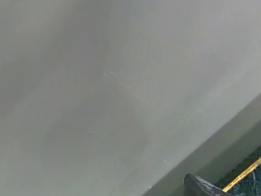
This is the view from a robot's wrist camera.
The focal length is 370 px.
From this vantage point, how far off is the grey wall at pixel (7, 53)?
Its depth is about 16.6 centimetres.
How far is it from the point at (174, 115) over to the point at (200, 43)?
Straight line: 3.6 centimetres.
I'd like the distance from the camera to the point at (95, 50).
That's 17.3 centimetres.
distance from camera to the point at (114, 131)?
That's 17.9 centimetres.
Give me the range from the camera to the point at (174, 115).
Roughly 18.4 centimetres from the viewpoint.
Compute the depth of the point at (200, 43) in camera coordinates.
18.2 centimetres.
What's the z-distance of the point at (67, 19) from the camera?
About 17.0 centimetres.
